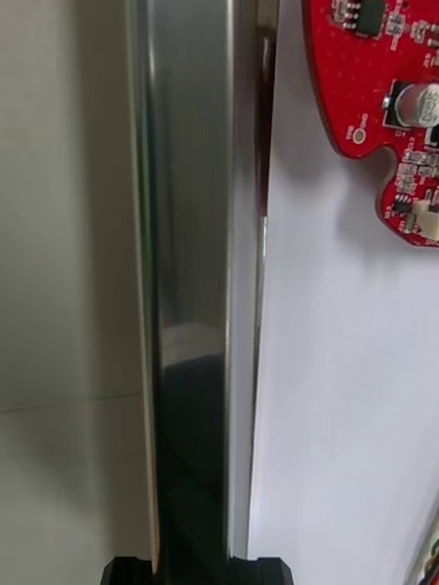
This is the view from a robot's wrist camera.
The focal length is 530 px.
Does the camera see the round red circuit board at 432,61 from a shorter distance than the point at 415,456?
Yes

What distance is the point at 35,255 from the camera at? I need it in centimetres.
That's 9.1 cm.

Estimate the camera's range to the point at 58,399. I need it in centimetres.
About 10.0 cm.

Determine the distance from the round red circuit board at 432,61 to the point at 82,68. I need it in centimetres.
approx 6.0 cm

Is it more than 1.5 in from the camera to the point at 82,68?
Yes

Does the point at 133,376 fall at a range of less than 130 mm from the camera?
Yes

